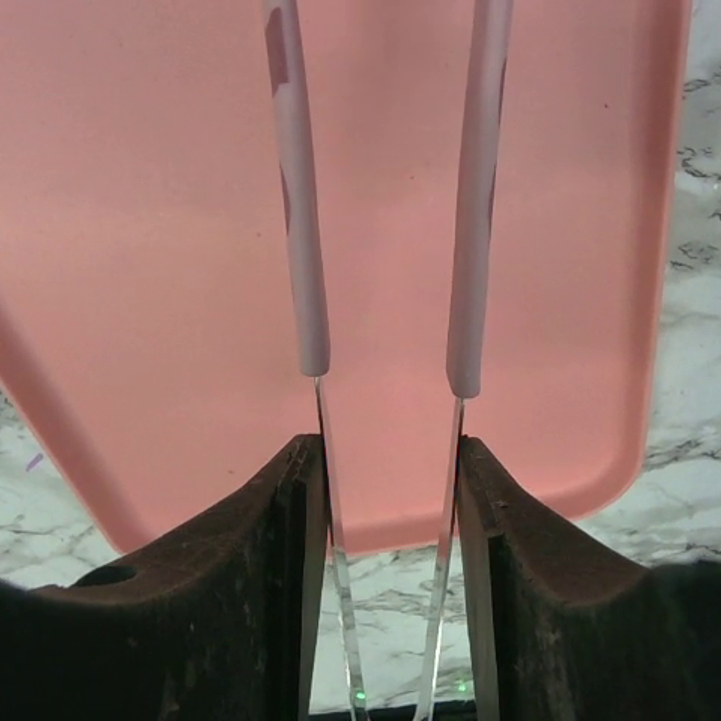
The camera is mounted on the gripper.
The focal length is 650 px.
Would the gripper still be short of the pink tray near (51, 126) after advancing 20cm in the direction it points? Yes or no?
no
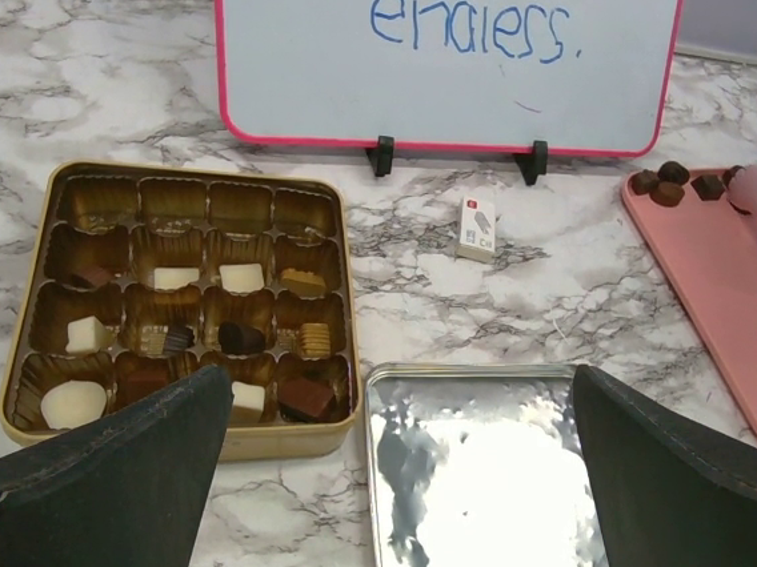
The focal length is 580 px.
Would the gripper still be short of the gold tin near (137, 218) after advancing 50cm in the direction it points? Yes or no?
no
